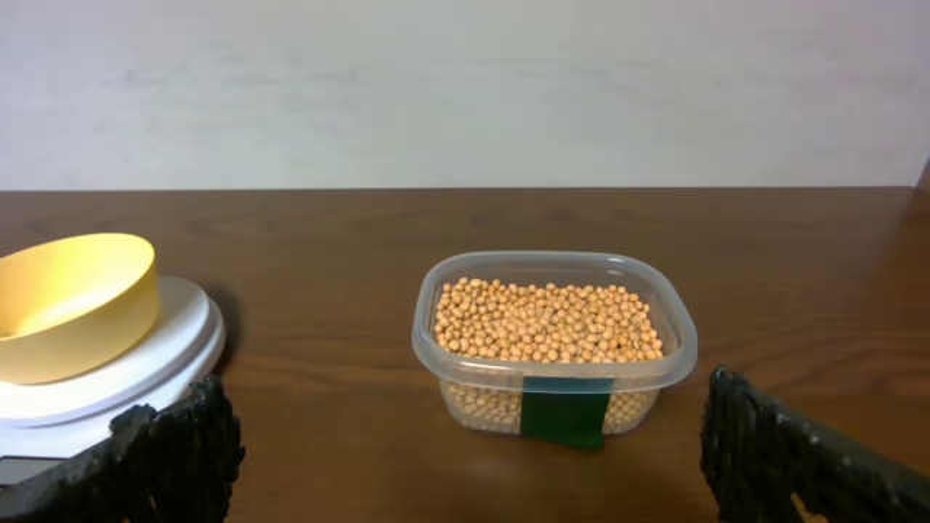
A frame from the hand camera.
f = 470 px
- Suppose you trimmed away the left half of the picture. Would most of the pale yellow bowl at (79,282) remain?
= no
- If the robot shifts sideways to the camera's right, does it go toward or away from the white scale at (55,414)?
= away from
- To centre the pale yellow bowl at (79,282) in the next shot, should the wrist yaw right or left?
= left
